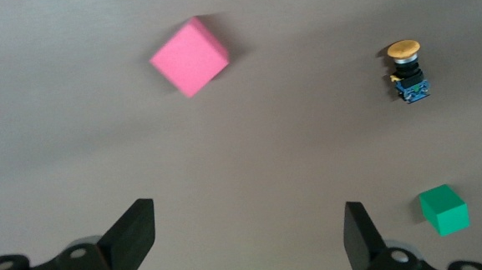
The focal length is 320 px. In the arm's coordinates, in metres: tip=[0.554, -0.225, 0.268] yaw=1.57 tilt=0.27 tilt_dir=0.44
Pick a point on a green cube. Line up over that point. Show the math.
Green cube: pixel (444, 208)
Spot straight below the gripper: (236, 77)
Offset right in the picture ≈ 0.308 m
Offset up in the picture ≈ -0.217 m
Picture right, in the arm's axes = (cos(yaw), sin(yaw)) = (cos(1.57), sin(1.57)) = (0.001, 1.000)
Picture up, in the arm's axes = (-sin(yaw), cos(yaw)) = (-1.000, 0.001)
Move = offset right × picture right + offset up × picture up = 0.308 × (0.001, 1.000) + (-0.217) × (-1.000, 0.001) = (0.217, 0.308) m
New position = tip + move = (0.554, -0.225) + (0.217, 0.308) = (0.771, 0.083) m
Length of the move = √(0.217² + 0.308²) = 0.377 m
Lined up already (within 0.02 m)? 0.377 ≥ 0.02, so no
